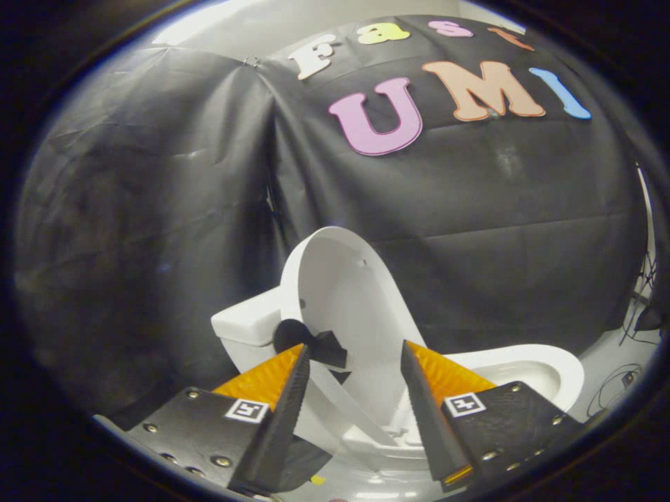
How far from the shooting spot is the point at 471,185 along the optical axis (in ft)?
1.818

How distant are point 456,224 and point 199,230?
2.298 feet

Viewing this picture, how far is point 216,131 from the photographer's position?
554 mm

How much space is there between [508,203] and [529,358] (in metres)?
0.475

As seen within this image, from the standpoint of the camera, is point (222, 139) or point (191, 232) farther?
point (222, 139)

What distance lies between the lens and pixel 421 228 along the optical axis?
0.659 m

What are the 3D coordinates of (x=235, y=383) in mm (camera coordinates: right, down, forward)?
(-52, 75, 88)

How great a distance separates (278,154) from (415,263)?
662 millimetres

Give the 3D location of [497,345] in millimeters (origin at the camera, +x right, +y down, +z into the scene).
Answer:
(541, 362, 561)

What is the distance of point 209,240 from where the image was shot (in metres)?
0.517

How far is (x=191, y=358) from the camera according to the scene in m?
0.426

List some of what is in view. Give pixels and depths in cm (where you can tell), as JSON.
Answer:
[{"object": "bowl", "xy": [530, 372], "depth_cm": 26.6}, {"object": "toilet lid", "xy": [349, 293]}, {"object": "cistern", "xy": [246, 324], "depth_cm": 22.6}, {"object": "small square tracking marker", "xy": [246, 409], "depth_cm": 6.2}]

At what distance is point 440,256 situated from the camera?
641 mm

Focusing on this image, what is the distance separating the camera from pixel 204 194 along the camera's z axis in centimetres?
51.5

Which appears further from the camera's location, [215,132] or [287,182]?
[287,182]

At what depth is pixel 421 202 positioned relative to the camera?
2.123 ft

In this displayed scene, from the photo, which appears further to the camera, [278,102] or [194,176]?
[278,102]

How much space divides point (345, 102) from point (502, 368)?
1051mm
